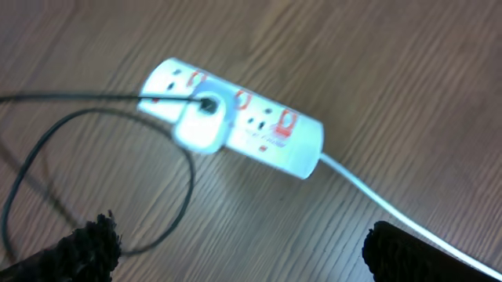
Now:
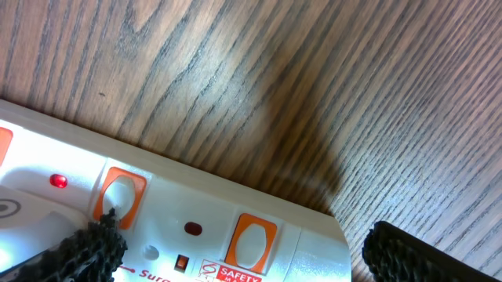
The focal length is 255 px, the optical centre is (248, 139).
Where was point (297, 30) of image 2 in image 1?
[303, 55]
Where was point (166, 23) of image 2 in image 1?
[260, 50]
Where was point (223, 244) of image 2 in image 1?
[278, 118]
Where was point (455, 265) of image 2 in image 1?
on the gripper
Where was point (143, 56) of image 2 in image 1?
[250, 59]
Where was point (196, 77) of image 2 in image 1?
[268, 67]
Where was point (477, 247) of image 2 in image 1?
[371, 140]
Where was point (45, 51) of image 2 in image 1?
[214, 54]
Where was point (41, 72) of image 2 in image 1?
[210, 61]
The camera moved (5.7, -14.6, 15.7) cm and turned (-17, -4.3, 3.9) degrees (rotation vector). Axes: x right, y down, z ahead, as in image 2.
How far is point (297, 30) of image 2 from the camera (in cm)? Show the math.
In image 1: (303, 55)
Lens distortion: small
Corrected for the turn = (303, 55) rotated by (17, 4.3, -3.9) degrees = (325, -49)
Disparity in y = -49 − 30 = -79 px
Pixels from centre = -49 − 139 = -188 px
Depth = (focal length × move down − pixels from centre × move ahead) ÷ disparity = (255 × (-14.6) − (-188) × 15.7) ÷ (-79) = (-3723 − (-2951.6)) ÷ (-79) = -771.4 ÷ (-79) = 9.8 cm
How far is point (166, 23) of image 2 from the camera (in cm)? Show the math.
In image 1: (260, 50)
Lens distortion: small
Corrected for the turn = (260, 50) rotated by (17, 4.3, -3.9) degrees = (273, -50)
Disparity in x = 273 − 166 = 107 px
Pixels from centre = 273 − 248 = 25 px
Depth = (focal length × move right − pixels from centre × move ahead) ÷ disparity = (255 × 5.7 − 25 × 15.7) ÷ 107 = (1453.5 − 392.5) ÷ 107 = 1061 ÷ 107 = 9.9 cm
